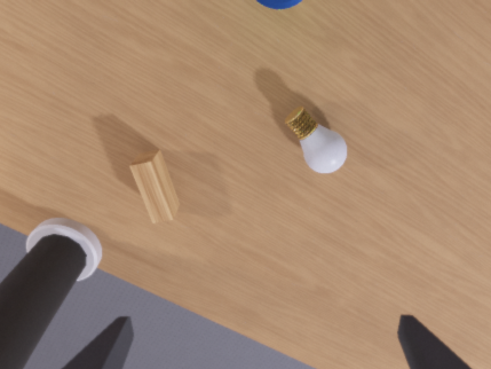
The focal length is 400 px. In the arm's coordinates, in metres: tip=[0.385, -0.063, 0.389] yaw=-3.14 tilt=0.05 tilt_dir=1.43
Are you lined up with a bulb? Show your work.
Bulb: at (317, 142)
Where the gripper would land: (267, 78)
Error right in the picture ≈ 0.053 m
Error up in the picture ≈ -0.057 m
Picture right, in the arm's axes = (cos(yaw), sin(yaw)) = (cos(-3.14), sin(-3.14)) = (-1.000, -0.002)
Picture up, in the arm's axes = (-sin(yaw), cos(yaw)) = (0.002, -1.000)
Move = error right × picture right + error up × picture up = 0.053 × (-1.000, -0.002) + (-0.057) × (0.002, -1.000) = (-0.053, 0.057) m
Goal = tip + move = (0.385, -0.063) + (-0.053, 0.057) = (0.332, -0.006) m
Distance to move = √((-0.053)² + 0.057²) = 0.078 m
Lined up (within 0.02 m)? 0.078 ≥ 0.02, so no
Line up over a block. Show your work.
Block: at (155, 186)
Where the gripper would land: (267, 78)
Error right in the picture ≈ -0.126 m
Error up in the picture ≈ -0.108 m
Picture right, in the arm's axes = (cos(yaw), sin(yaw)) = (cos(-3.14), sin(-3.14)) = (-1.000, -0.002)
Picture up, in the arm's axes = (-sin(yaw), cos(yaw)) = (0.002, -1.000)
Move = error right × picture right + error up × picture up = -0.126 × (-1.000, -0.002) + (-0.108) × (0.002, -1.000) = (0.126, 0.108) m
Goal = tip + move = (0.385, -0.063) + (0.126, 0.108) = (0.511, 0.045) m
Distance to move = √(0.126² + 0.108²) = 0.166 m
Already lined up (within 0.02 m)? 0.166 ≥ 0.02, so no
